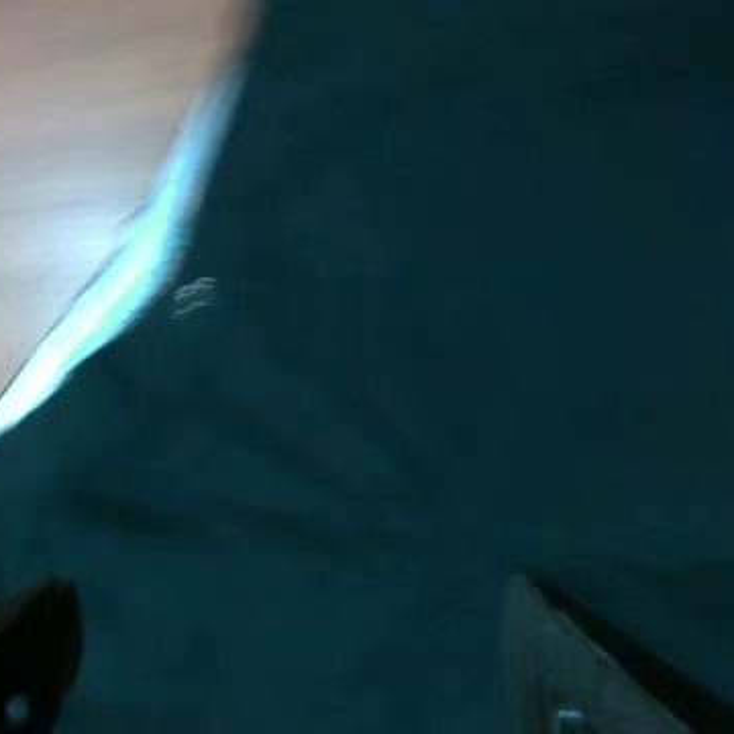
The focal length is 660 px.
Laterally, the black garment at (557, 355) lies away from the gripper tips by 12 cm to the right.
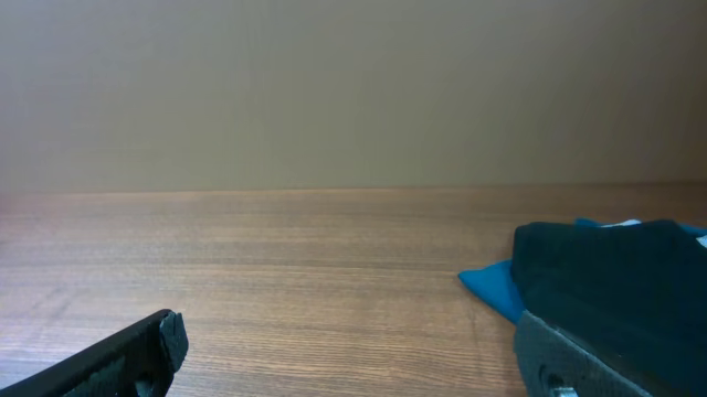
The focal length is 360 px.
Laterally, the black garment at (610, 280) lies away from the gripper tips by 25 cm to the right.
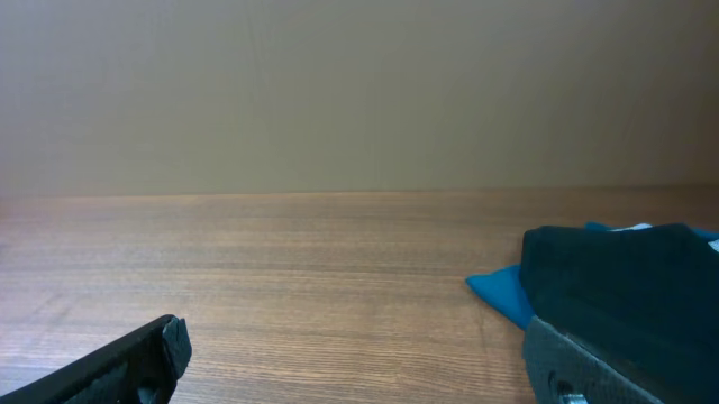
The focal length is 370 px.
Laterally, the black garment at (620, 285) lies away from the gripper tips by 25 cm to the right.
